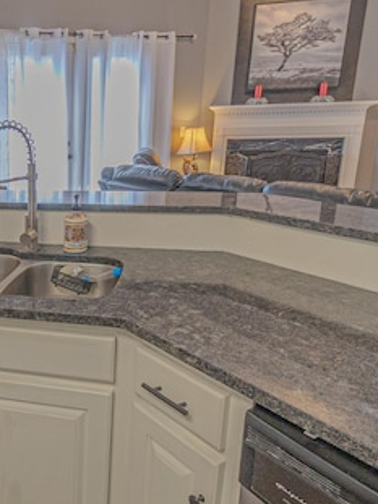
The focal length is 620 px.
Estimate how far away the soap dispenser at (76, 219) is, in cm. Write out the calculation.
Edges: (77, 193), (76, 253)
True size ≈ 21.9 cm
Size in pixels = √((77 − 76)² + (253 − 193)²) = 60 px
Distance = focal length × true size / size in pixels = 620 × 21.9 / 60 = 226.3 cm
